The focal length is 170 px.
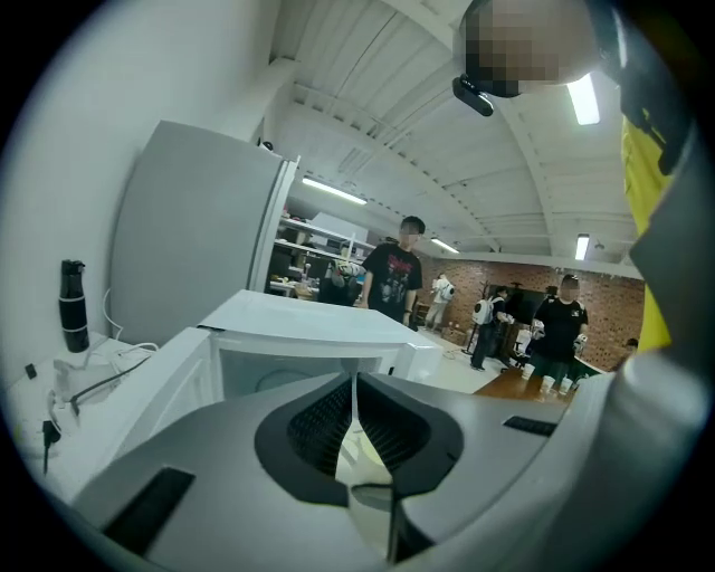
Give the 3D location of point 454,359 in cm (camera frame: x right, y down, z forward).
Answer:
(191.8, 142.0, 290.5)

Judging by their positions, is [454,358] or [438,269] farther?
[438,269]

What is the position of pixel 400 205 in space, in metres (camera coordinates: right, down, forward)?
(0.966, -1.806, 3.432)

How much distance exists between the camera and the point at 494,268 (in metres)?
3.82

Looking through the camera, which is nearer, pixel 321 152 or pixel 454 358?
pixel 321 152

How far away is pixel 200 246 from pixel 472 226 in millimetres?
4044

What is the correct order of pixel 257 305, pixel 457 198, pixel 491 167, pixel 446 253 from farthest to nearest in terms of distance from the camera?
pixel 446 253 → pixel 457 198 → pixel 491 167 → pixel 257 305

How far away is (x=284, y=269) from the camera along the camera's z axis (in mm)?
2719

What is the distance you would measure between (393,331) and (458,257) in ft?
17.49

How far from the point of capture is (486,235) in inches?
126.68

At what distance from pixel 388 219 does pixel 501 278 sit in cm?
339.5

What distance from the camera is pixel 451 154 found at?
163.8cm

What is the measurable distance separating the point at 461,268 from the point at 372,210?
316.6cm

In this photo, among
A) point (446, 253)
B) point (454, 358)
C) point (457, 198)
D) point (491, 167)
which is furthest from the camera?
point (446, 253)

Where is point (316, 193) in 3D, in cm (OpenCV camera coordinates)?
(-87.8, -206.7, 340.8)

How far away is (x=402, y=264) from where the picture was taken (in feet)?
4.48

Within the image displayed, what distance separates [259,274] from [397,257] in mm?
1084

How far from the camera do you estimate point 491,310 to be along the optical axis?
2439 millimetres

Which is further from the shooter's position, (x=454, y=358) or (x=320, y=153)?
(x=454, y=358)

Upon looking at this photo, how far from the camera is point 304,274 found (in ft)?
8.68

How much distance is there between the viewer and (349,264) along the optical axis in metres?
1.86

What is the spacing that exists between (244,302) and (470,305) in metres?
5.25

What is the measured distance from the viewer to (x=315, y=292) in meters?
2.01
